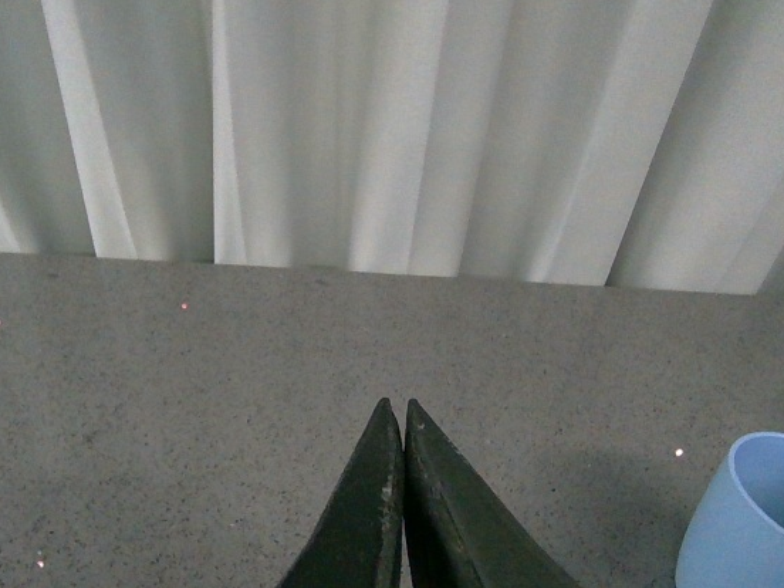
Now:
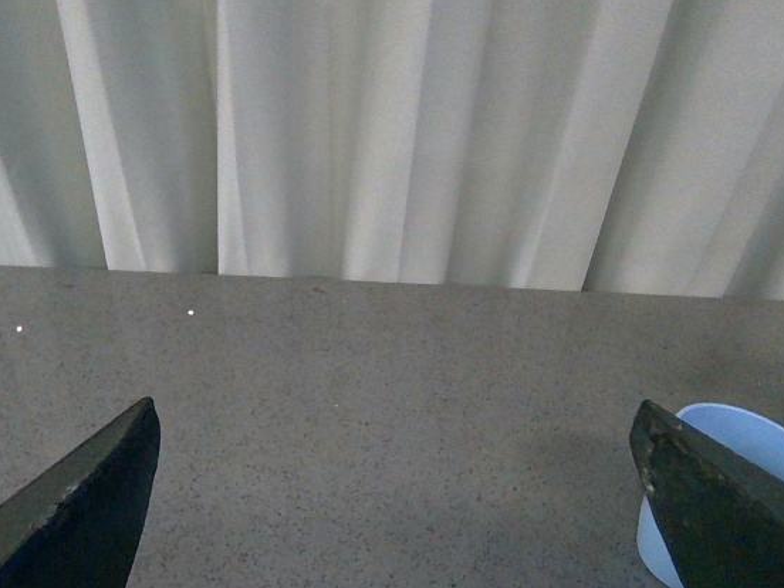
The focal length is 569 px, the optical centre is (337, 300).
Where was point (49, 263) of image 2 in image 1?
[32, 249]
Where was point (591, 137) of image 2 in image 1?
[625, 119]
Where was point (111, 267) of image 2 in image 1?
[99, 254]
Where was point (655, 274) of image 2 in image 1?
[685, 269]
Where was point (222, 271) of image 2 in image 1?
[218, 260]
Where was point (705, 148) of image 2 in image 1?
[750, 133]
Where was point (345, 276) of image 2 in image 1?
[351, 267]
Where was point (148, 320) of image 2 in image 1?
[137, 314]
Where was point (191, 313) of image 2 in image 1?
[184, 306]
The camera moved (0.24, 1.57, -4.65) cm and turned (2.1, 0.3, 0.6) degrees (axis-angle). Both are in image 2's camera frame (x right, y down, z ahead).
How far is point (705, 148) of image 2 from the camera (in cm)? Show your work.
Same point in image 1: (750, 133)
Lens distortion: small
With the camera's turn undone = (750, 133) rotated by (-2.1, -0.3, -0.6) degrees = (740, 152)
Shift in x = 740 - 705 = 35 px
Pixels from centre = 740 - 337 = 403 px
Depth = (focal length · move right - pixels from centre · move ahead) / shift = (569 · 0.24 - 403 · (-4.65)) / 35 = (136.56 - (-1873.95)) / 35 = 2010.51 / 35 = 57.4 cm
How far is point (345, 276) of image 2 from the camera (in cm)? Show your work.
Same point in image 1: (351, 267)
Lens distortion: small
With the camera's turn undone = (351, 267) rotated by (-2.1, -0.3, -0.6) degrees = (348, 288)
Shift in y = 288 - 276 = 12 px
Pixels from centre = 288 - 300 = -12 px
Depth = (focal length · move down - pixels from centre · move ahead) / shift = (569 · 1.57 - (-12) · (-4.65)) / 12 = (893.33 - 55.8) / 12 = 837.53 / 12 = 69.8 cm
